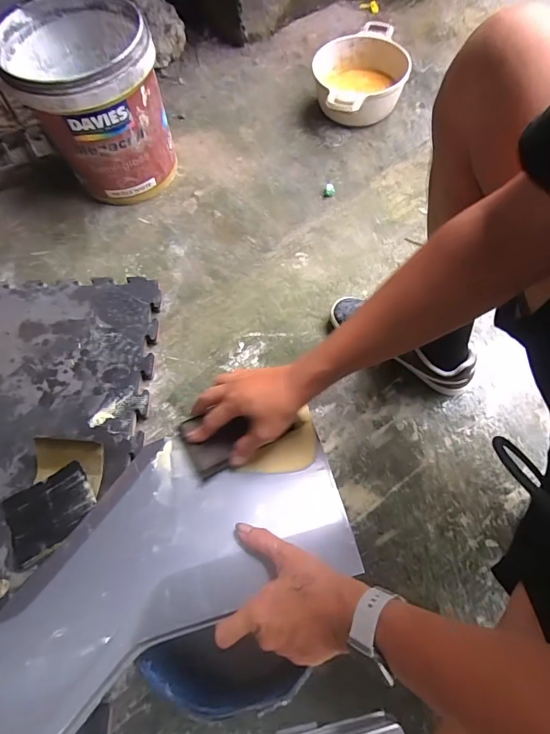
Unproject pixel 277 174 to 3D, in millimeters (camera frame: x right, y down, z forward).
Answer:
(7, -497, 1030)

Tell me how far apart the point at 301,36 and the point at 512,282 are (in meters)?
1.380

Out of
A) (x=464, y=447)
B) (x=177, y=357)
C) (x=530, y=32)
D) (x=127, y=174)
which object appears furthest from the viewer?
(x=127, y=174)

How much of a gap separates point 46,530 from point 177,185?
82.0 centimetres

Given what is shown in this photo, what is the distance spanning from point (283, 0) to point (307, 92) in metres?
0.343

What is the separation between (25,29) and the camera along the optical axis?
843mm

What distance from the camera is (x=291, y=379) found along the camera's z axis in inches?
17.29

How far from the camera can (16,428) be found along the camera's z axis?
76.4cm

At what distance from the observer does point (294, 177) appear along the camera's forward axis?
102.6 cm

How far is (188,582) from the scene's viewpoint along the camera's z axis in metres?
0.424

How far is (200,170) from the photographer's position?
1.058 meters

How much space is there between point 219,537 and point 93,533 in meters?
0.146

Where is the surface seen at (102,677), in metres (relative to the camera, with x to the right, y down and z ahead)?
(-0.165, 0.297, 0.396)

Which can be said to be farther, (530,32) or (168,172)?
(168,172)

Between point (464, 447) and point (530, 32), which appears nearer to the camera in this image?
point (530, 32)

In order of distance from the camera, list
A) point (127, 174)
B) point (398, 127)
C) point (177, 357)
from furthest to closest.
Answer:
1. point (398, 127)
2. point (127, 174)
3. point (177, 357)

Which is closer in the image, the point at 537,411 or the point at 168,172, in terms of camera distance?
the point at 537,411

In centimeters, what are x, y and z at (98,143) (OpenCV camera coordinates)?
(-37.1, -47.2, 84.5)

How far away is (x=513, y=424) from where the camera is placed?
72.6cm

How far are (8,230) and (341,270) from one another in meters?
0.829

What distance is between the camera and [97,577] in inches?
17.03

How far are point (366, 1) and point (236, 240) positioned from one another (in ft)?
3.625

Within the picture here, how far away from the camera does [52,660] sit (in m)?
0.404
